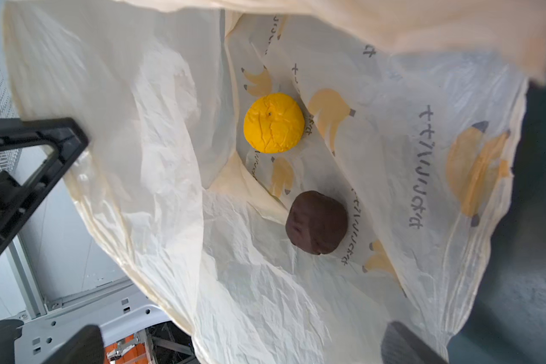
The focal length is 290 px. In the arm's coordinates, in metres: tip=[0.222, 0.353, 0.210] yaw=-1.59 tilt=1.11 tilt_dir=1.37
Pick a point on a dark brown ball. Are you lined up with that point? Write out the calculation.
Dark brown ball: pixel (317, 222)
Where the gripper would land if lowered straight down: (510, 216)
Error right in the picture: about -0.127 m
Error up in the picture: about -0.049 m
Picture right, in the arm's axes = (cos(yaw), sin(yaw)) = (cos(-1.59), sin(-1.59)) = (-0.019, -1.000)
Picture up, in the arm's axes = (-sin(yaw), cos(yaw)) = (1.000, -0.019)
Move = error right * picture right + error up * picture up = -0.127 * (-0.019, -1.000) + (-0.049) * (1.000, -0.019) = (-0.047, 0.128) m
Target = tip + move = (0.222, 0.353) + (-0.047, 0.128) = (0.175, 0.481) m
Distance to move = sqrt((-0.047)^2 + 0.128^2) = 0.136 m
Lined up (within 0.02 m)? 0.136 >= 0.02, so no
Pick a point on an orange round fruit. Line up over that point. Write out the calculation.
Orange round fruit: pixel (274, 123)
Where the gripper would land if lowered straight down: (510, 216)
Error right in the picture: about -0.184 m
Error up in the picture: about 0.036 m
Picture right, in the arm's axes = (cos(yaw), sin(yaw)) = (cos(-1.59), sin(-1.59)) = (-0.019, -1.000)
Picture up, in the arm's axes = (-sin(yaw), cos(yaw)) = (1.000, -0.019)
Move = error right * picture right + error up * picture up = -0.184 * (-0.019, -1.000) + 0.036 * (1.000, -0.019) = (0.039, 0.183) m
Target = tip + move = (0.222, 0.353) + (0.039, 0.183) = (0.261, 0.536) m
Distance to move = sqrt(0.039^2 + 0.183^2) = 0.187 m
Lined up to begin with (within 0.02 m)? 0.187 >= 0.02, so no
